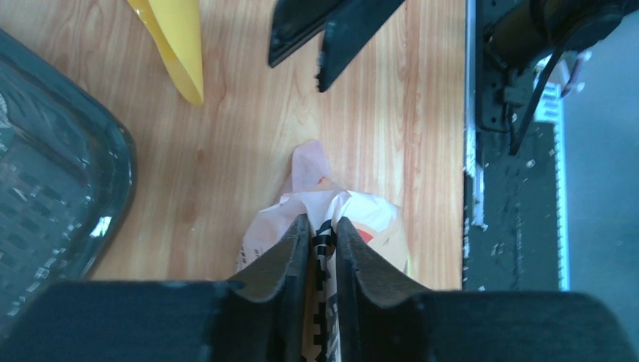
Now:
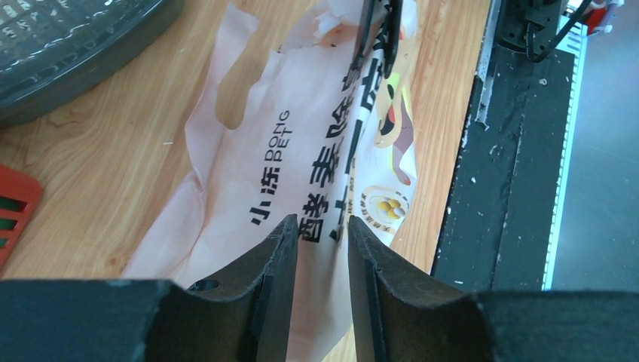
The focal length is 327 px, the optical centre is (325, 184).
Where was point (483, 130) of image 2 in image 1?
[482, 231]
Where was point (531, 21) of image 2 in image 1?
[510, 102]
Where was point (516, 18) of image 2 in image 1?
[494, 99]
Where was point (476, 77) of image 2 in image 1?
[466, 174]
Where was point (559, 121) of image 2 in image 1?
[551, 200]
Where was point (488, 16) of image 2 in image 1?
[466, 100]
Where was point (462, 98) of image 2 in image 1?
[456, 203]
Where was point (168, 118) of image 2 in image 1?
hidden
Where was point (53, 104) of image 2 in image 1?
out of view
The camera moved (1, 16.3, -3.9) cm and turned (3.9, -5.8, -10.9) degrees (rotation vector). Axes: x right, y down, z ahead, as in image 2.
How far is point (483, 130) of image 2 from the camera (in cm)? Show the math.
In image 1: (482, 231)
Lens distortion: small
Without the rotation = (482, 231) rotated by (-3.9, 5.8, 10.9) degrees = (513, 292)
Shift in y = 292 - 130 = 162 px
Pixels from centre = 292 - 184 = 108 px
Depth = (focal length * move down - pixels from centre * move ahead) / shift = (327 * 16.3 - 108 * (-3.9)) / 162 = (5330.1 - (-421.2)) / 162 = 5751.3 / 162 = 35.5 cm
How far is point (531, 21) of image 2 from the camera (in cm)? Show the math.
In image 1: (510, 102)
Lens distortion: small
Without the rotation = (510, 102) rotated by (-3.9, 5.8, 10.9) degrees = (565, 162)
Shift in y = 162 - 21 = 141 px
Pixels from centre = 162 - 184 = -22 px
Depth = (focal length * move down - pixels from centre * move ahead) / shift = (327 * 16.3 - (-22) * (-3.9)) / 141 = (5330.1 - 85.8) / 141 = 5244.3 / 141 = 37.2 cm
